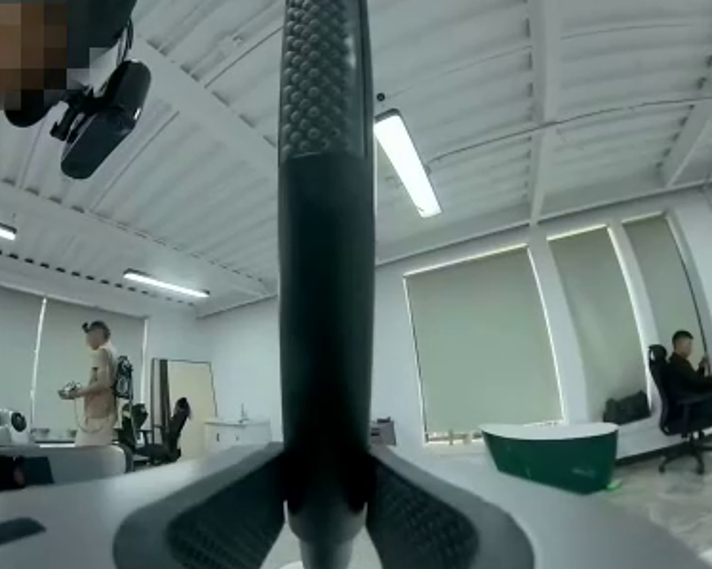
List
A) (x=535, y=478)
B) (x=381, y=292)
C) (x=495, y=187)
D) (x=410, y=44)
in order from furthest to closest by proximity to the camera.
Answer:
(x=381, y=292)
(x=495, y=187)
(x=535, y=478)
(x=410, y=44)

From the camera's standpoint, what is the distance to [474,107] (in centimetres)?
197.6

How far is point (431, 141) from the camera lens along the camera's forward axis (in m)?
2.293

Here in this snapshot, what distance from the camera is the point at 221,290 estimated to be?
468.4 cm

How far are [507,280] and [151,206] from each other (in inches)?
163.57

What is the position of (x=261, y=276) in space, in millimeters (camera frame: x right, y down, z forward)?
(-1478, -130, 4357)

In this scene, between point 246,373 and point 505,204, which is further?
point 246,373

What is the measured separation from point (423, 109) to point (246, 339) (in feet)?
14.137

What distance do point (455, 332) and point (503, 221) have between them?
1476 millimetres

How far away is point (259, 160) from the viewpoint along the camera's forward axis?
1.963m

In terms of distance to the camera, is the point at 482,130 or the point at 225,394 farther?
the point at 225,394

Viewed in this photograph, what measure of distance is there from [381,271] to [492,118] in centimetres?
247.5

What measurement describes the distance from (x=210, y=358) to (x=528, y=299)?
5.317 metres

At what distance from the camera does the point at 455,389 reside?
11.159 ft

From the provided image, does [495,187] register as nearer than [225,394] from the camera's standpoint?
Yes

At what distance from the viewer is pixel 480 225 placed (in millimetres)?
3406

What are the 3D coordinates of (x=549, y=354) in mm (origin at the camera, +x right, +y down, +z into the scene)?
(2294, 795, 3048)

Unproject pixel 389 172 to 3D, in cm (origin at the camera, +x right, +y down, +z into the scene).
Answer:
(31.2, -102.1, 254.6)

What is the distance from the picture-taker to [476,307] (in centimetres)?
356.3

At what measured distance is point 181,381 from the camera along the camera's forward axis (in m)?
4.246

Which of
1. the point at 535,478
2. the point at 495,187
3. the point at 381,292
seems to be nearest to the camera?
the point at 535,478

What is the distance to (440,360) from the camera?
3.569 m

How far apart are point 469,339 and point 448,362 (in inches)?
15.32
